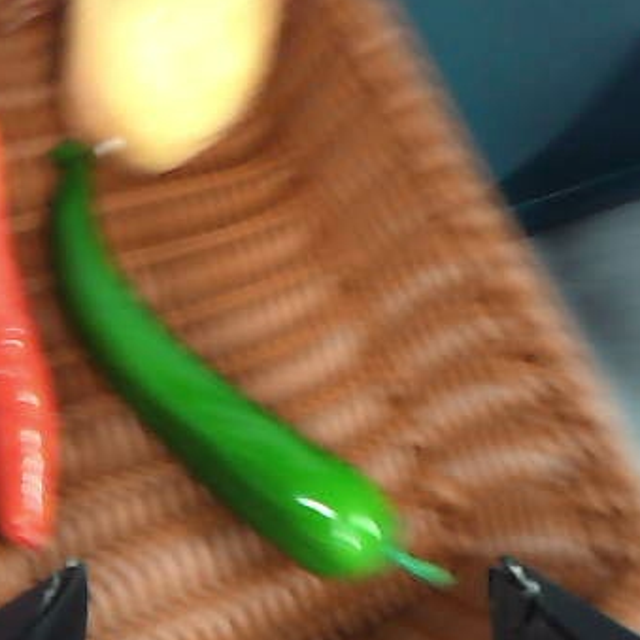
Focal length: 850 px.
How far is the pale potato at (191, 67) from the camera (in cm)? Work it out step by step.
Real span: about 6.2 cm
Endpoints: (65, 67), (269, 67)
Span in pixels = 269 - 65 = 204 px
Depth = focal length * real span / span in pixels = 850 * 6.2 / 204 = 25.8 cm
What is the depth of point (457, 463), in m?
0.27
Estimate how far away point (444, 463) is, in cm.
27.6
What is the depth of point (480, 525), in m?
0.27
